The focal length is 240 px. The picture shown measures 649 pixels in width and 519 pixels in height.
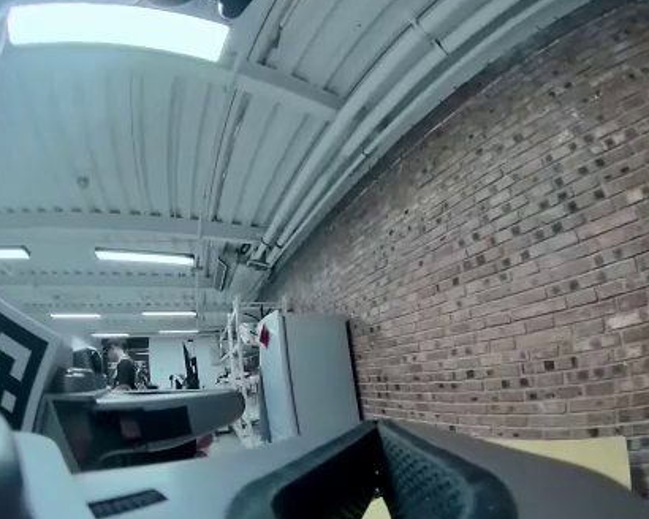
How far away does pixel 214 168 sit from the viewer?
7.212 feet

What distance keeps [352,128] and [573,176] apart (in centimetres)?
135.5

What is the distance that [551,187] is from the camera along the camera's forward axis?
698 millimetres

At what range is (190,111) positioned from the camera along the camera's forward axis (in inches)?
64.78

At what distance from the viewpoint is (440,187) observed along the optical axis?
4.043ft

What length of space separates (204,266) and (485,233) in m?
4.034

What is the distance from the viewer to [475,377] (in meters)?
0.878

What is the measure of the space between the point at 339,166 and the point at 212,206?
1.609 m

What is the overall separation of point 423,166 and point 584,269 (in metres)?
1.065

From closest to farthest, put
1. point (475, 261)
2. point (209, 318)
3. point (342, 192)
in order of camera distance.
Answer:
point (475, 261) → point (342, 192) → point (209, 318)

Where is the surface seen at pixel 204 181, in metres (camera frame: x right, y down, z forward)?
(-1.197, -0.791, 2.339)

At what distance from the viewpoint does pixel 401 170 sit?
60.83 inches

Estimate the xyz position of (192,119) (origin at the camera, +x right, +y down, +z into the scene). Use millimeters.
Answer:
(-1046, -1092, 1711)

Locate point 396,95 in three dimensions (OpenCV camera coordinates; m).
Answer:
(0.375, -0.982, 1.255)

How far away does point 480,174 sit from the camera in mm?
1012

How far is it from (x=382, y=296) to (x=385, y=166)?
0.958 m

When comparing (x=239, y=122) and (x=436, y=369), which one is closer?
(x=436, y=369)

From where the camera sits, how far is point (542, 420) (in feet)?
1.834

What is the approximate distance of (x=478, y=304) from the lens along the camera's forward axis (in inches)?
36.94

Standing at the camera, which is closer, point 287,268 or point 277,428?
point 277,428

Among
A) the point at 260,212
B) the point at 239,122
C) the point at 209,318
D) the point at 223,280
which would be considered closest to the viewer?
the point at 239,122

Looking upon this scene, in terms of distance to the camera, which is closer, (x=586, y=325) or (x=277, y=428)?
(x=586, y=325)

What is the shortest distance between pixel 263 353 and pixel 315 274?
1.015 meters
